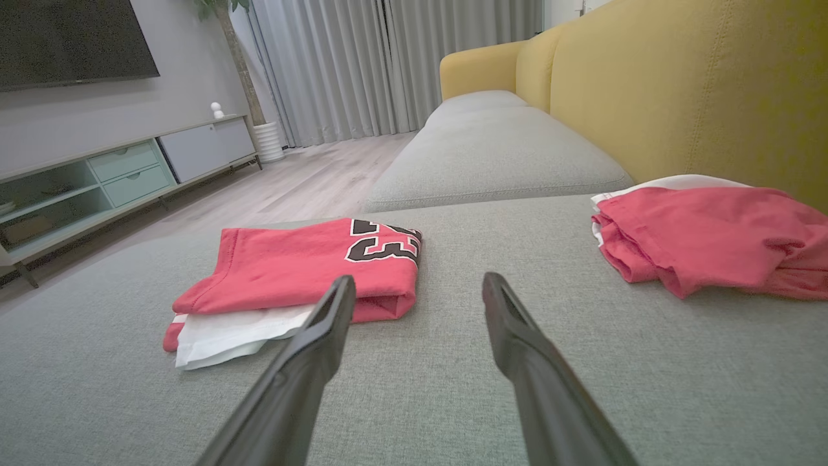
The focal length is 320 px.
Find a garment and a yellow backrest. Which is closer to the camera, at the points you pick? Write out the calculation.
Garment: at (280, 266), depth ≈ 29.1 cm
Yellow backrest: at (688, 78), depth ≈ 48.4 cm
Comparison: 29.1 < 48.4
Closer: garment
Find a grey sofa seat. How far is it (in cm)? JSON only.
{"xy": [700, 367], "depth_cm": 17.9}
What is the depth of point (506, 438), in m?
0.165
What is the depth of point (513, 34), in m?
3.033
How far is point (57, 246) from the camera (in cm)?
175.5
